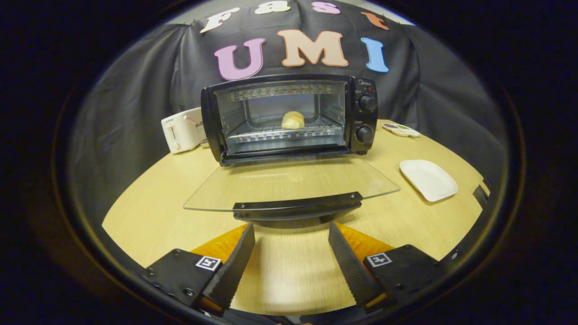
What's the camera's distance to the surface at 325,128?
The camera is 0.286 metres from the surface at 325,128.
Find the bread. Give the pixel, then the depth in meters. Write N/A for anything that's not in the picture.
292,120, 0.273 metres
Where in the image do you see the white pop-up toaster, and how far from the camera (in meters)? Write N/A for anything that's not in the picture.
181,130, 0.384 metres
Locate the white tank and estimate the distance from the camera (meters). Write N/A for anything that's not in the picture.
N/A
